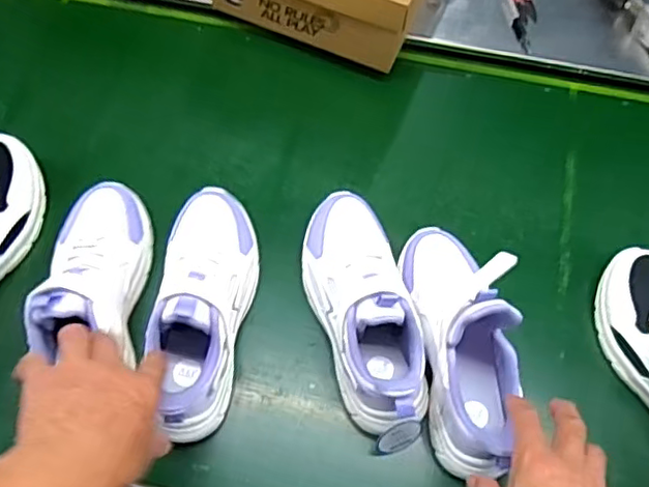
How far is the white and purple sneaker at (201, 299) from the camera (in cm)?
59.0
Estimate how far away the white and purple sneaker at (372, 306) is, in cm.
61.2
